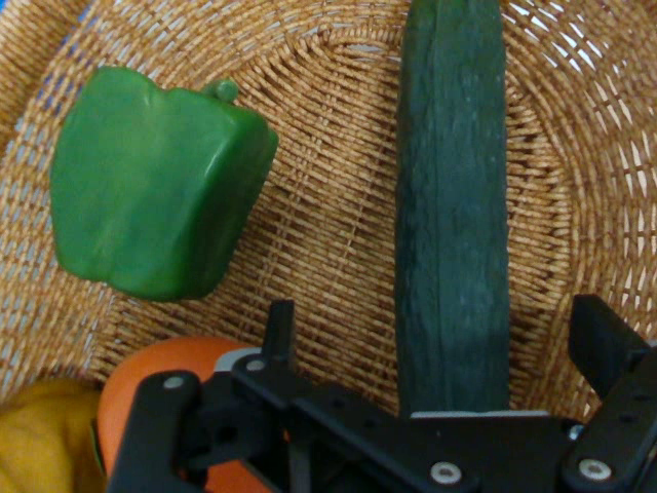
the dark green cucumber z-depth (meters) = 0.196
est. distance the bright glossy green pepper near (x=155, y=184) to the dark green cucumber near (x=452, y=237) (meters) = 0.098
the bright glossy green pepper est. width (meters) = 0.071
